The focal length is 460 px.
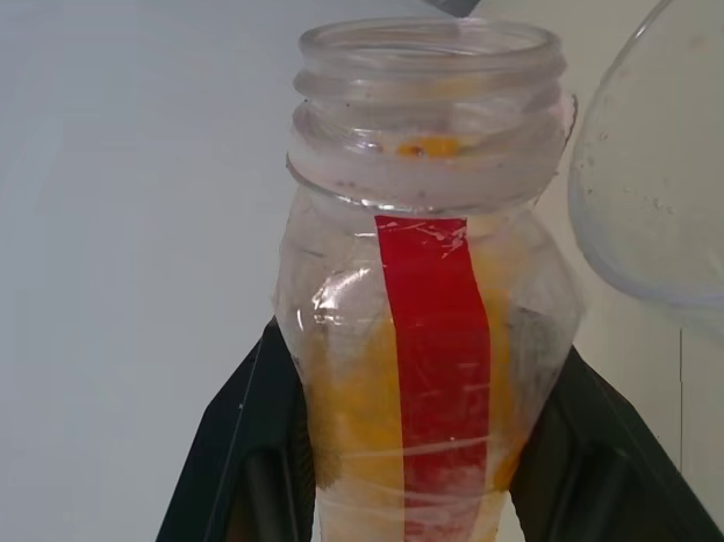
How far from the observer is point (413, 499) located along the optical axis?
0.218ft

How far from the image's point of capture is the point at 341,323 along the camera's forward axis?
0.06 meters

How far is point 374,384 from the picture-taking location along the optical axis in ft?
0.20

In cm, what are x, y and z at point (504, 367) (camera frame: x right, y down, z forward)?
(1.9, 1.3, 6.0)

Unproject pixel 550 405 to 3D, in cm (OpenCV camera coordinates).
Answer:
(2.6, 1.9, 6.4)

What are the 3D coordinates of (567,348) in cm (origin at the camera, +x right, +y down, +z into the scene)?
(3.0, 1.2, 6.7)

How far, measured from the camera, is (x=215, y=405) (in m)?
0.06

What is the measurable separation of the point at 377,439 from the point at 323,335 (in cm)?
1.7

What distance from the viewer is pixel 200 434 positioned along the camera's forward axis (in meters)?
0.06

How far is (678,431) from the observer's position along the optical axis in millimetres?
226

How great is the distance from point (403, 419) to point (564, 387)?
23 millimetres

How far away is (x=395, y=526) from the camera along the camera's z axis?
0.07m

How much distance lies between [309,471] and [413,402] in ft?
0.07

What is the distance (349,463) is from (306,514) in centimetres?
1.2

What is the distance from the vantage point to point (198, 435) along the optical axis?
6.0 cm

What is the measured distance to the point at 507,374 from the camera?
0.198ft

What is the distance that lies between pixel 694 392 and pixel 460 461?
222 millimetres

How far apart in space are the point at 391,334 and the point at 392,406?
1.1cm
